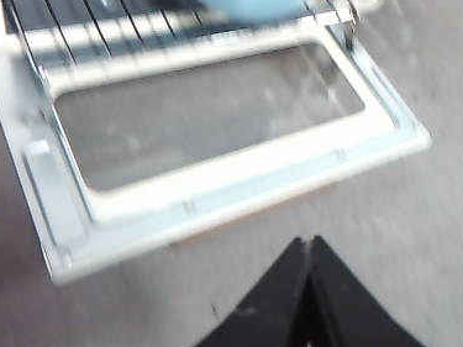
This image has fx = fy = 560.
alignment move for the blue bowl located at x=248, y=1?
Adjust 4.2 cm to the left and 1.1 cm up.

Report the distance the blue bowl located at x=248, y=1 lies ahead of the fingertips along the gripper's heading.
27.6 cm from the fingertips.

